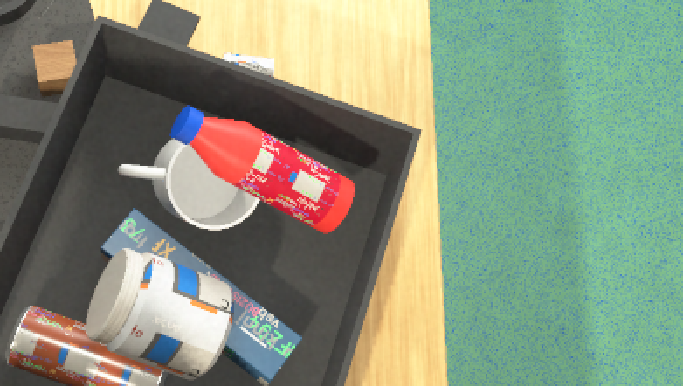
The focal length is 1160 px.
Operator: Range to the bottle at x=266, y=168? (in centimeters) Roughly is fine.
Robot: roughly 94 centimetres
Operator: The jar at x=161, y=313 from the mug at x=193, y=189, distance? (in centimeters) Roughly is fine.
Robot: roughly 19 centimetres
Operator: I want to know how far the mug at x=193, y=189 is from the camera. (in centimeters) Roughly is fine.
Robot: roughly 107 centimetres
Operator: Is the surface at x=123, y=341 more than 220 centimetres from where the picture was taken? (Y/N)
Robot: N
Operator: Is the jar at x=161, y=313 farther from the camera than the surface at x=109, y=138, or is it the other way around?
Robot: the surface at x=109, y=138
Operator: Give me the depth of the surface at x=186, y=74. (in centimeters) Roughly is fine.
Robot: roughly 104 centimetres
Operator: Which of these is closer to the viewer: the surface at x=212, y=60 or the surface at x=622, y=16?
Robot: the surface at x=212, y=60
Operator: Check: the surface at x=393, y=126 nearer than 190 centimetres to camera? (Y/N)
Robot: Y
